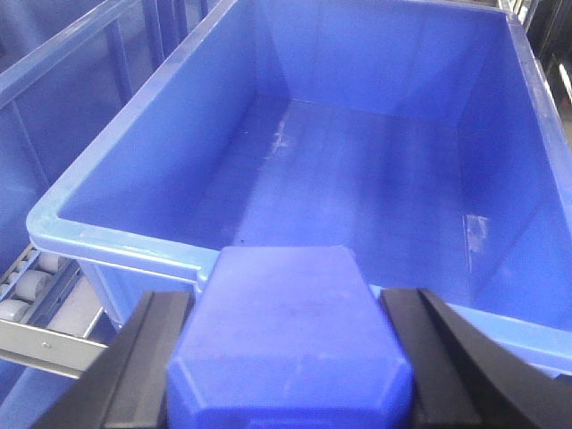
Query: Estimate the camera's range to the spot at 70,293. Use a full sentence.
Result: Relative to the camera, the spot at 70,293 sits at a depth of 46.2cm.
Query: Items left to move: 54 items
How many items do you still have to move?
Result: 54 items
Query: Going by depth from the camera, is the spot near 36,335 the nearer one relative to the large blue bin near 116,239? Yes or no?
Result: No.
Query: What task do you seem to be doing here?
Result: You seem to be working at a blue bin, perhaps picking or placing items.
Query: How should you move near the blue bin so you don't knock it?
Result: Keep the gripper clear of the bin's raised rim and approach slowly from above.
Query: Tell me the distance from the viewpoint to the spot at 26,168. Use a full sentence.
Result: The photo places the spot at 26,168 at a depth of 43.6cm.
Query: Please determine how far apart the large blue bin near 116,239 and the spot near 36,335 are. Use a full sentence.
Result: The distance separating the large blue bin near 116,239 and the spot near 36,335 is roughly 18.6cm.
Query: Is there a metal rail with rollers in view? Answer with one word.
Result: Yes
